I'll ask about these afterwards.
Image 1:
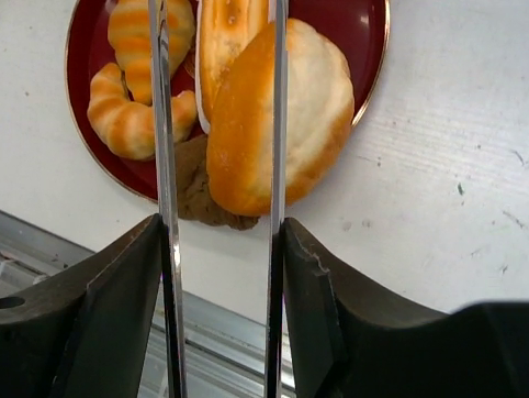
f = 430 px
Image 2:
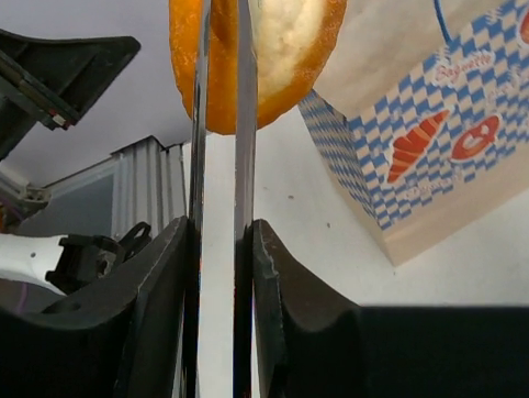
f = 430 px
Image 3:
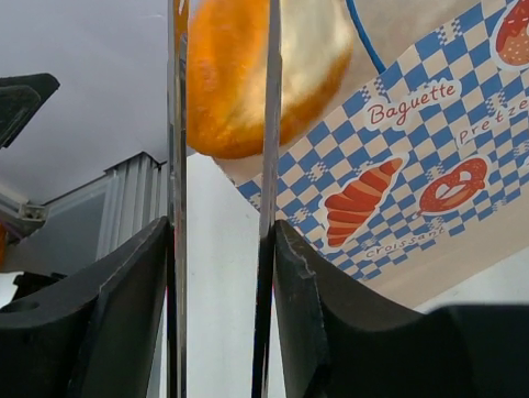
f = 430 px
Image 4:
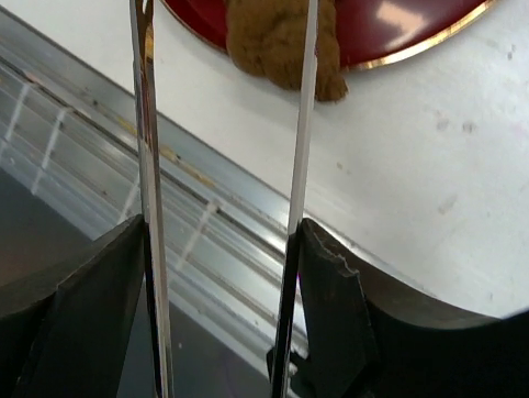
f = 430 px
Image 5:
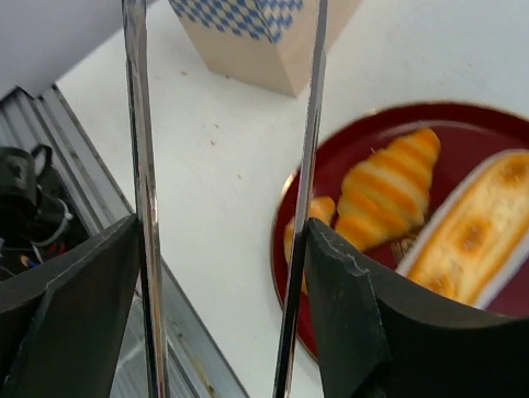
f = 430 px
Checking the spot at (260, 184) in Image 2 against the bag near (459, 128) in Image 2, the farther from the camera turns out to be the spot at (260, 184) in Image 2.
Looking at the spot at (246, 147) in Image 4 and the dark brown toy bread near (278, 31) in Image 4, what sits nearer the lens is the dark brown toy bread near (278, 31) in Image 4.
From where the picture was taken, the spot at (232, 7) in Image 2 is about 14.4 cm away.
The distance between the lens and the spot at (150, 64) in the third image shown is 58.9 cm.
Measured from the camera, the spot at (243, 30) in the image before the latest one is 25.1 cm away.
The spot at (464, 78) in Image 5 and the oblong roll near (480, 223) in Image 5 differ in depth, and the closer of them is the oblong roll near (480, 223) in Image 5.
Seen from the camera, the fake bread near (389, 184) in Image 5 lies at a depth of 40.4 cm.
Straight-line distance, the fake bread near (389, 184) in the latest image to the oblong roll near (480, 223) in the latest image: 8.2 cm.
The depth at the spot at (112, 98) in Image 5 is 64.3 cm.
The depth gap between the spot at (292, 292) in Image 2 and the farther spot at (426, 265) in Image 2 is 42.6 cm.
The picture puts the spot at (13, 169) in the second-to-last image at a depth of 41.1 cm.
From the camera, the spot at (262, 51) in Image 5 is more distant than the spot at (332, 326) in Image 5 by 36.8 cm.
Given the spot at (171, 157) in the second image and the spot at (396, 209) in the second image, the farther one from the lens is the spot at (171, 157) in the second image.
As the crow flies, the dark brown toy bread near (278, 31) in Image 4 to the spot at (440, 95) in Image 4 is 11.8 cm.
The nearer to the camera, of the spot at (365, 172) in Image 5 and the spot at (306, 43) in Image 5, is the spot at (365, 172) in Image 5.
